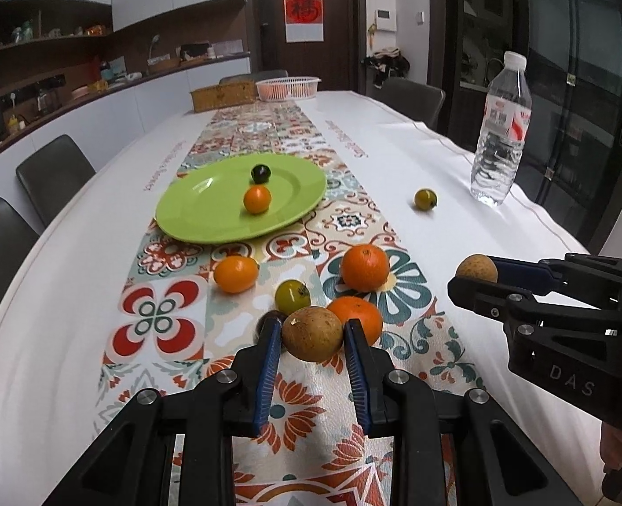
Checking: how far is the small orange fruit at pixel <236, 273> from my camera right now?
[a] 380 millimeters [b] 699 millimeters [c] 1285 millimeters [d] 207 millimeters
d
How far away from the viewer does the green plate at pixel <210, 205> sit?
[a] 550 millimeters [b] 322 millimeters
b
The green tomato at pixel <292, 296> — depth?
[a] 372 millimeters [b] 95 millimeters [c] 188 millimeters [d] 737 millimeters
c
Does point <115, 132> appear deeper in the image than point <237, 395>?
[a] No [b] Yes
b
Say which is more distant from the camera: point <433, 166> or point <407, 89>.
[a] point <407, 89> [b] point <433, 166>
a
Q: distance between the green tomato at pixel <292, 296> and the small orange fruit at pixel <236, 273>?
[a] 247 millimeters [b] 146 millimeters [c] 87 millimeters [d] 51 millimeters
d
What distance is point <405, 393> from the camera at?
[a] 66 millimeters [b] 121 millimeters
a
How far into the scene is point <348, 188>, counting from the camera?
[a] 250 millimeters [b] 351 millimeters
b
